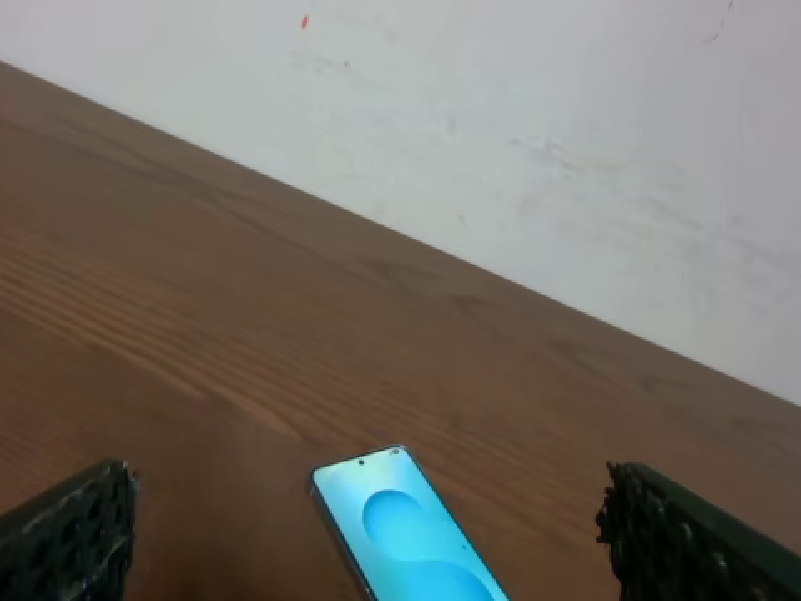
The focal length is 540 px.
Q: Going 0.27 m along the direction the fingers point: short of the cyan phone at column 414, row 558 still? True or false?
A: False
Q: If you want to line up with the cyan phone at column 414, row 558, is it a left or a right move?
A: Easy: right.
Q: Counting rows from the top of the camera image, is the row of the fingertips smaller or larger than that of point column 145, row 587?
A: The row number is smaller for the fingertips.
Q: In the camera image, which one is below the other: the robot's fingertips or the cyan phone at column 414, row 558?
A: In the camera image, the cyan phone at column 414, row 558 is below the robot's fingertips.
